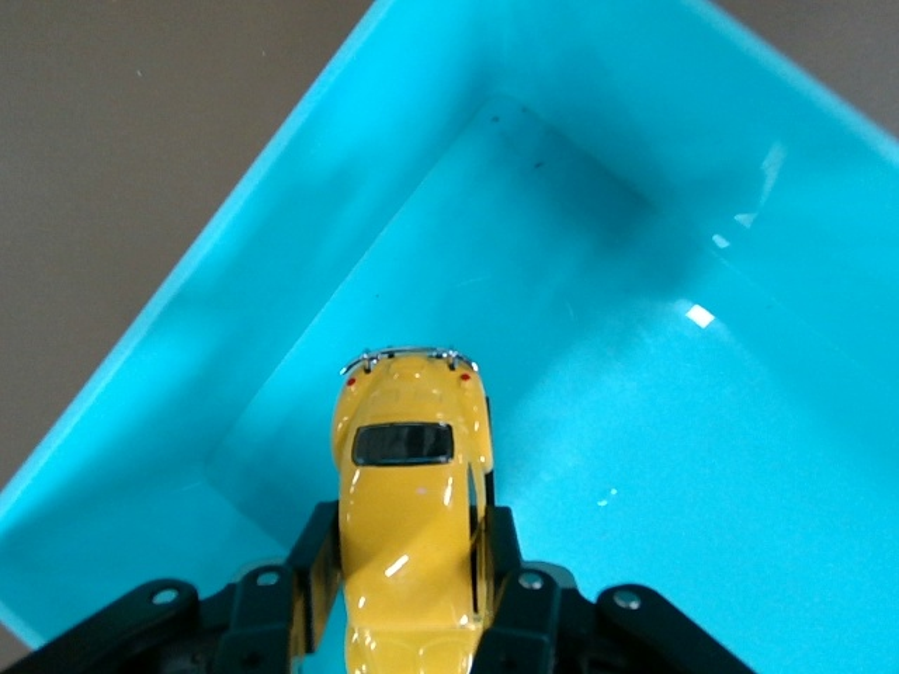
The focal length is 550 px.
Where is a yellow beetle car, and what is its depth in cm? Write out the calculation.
Location: (413, 450)
Endpoints: (340, 511), (483, 511)
Apparent size = 483 − 340 = 143 px
Actual size ≈ 3.8 cm
Distance = focal length × actual size / apparent size = 550 × 3.8 / 143 = 14.6 cm
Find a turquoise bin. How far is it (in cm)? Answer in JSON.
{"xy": [600, 197], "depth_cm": 22.6}
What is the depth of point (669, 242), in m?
0.224
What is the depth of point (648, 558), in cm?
22.5
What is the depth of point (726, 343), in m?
0.223
